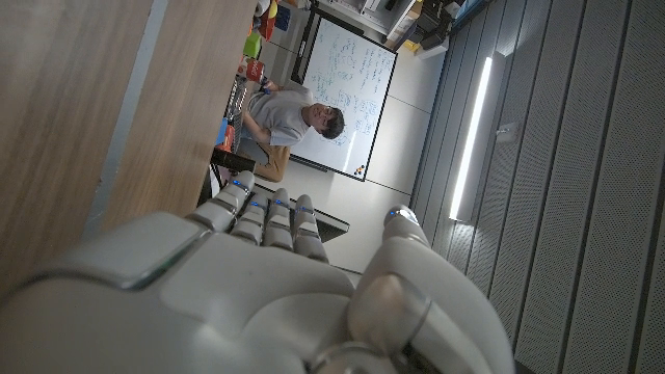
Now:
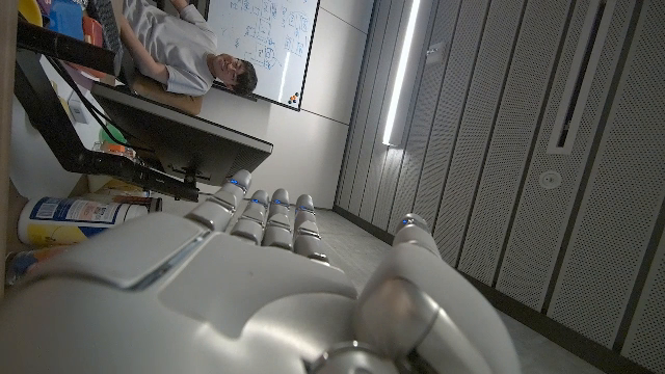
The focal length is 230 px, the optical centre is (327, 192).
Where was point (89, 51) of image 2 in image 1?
[239, 161]
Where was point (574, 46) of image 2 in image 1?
out of view
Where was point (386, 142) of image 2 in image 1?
[453, 216]
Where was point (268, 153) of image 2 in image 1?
[344, 231]
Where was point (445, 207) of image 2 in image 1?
[534, 299]
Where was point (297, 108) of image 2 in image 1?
[362, 179]
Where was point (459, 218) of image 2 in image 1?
[557, 317]
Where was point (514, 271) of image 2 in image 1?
out of view
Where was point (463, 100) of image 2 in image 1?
[546, 178]
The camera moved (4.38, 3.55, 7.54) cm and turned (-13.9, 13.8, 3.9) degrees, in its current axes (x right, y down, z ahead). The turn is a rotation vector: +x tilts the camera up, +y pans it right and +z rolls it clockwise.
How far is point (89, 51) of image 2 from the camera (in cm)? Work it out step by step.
In image 1: (239, 161)
Lens distortion: small, but non-square pixels can throw off triangulation
Depth: about 34.6 cm
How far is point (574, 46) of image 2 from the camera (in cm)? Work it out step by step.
In image 1: out of view, so can't triangulate
Depth: about 97.8 cm
